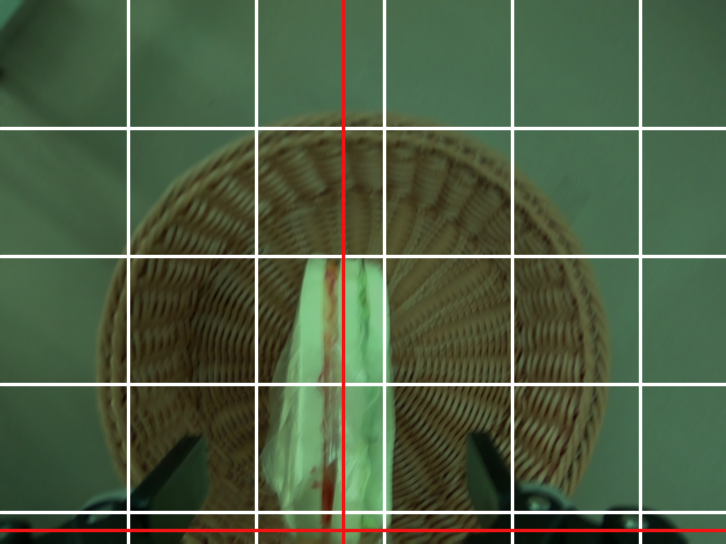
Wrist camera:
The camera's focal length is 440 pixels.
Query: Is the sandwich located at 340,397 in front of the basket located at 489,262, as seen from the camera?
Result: yes
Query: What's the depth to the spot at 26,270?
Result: 0.290 m
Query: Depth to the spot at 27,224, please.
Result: 0.289 m
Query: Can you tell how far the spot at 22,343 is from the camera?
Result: 0.293 m
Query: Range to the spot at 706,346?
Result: 0.320 m
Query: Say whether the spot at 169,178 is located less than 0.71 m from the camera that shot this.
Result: yes
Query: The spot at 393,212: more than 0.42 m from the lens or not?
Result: no
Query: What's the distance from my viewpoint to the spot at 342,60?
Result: 0.294 m
